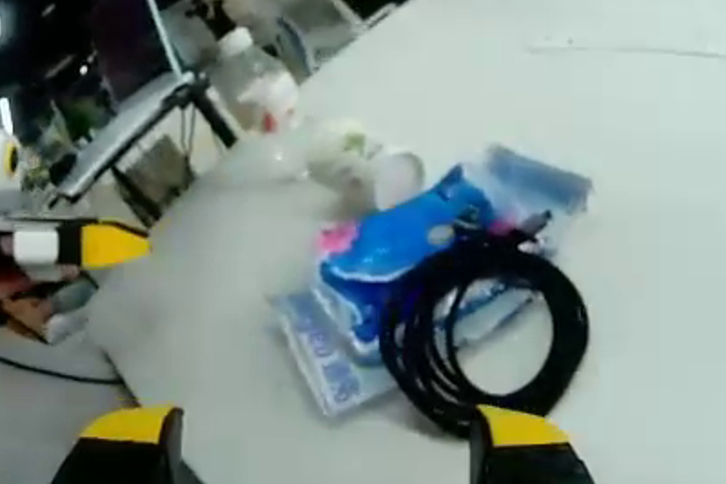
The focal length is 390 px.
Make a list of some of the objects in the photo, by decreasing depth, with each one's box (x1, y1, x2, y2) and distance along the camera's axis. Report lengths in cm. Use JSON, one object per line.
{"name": "clear plastic bottle", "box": [209, 27, 298, 132], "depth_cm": 36.0}
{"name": "blue plastic package", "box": [272, 147, 592, 415], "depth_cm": 22.5}
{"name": "coiled black cable", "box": [379, 227, 588, 439], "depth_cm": 19.3}

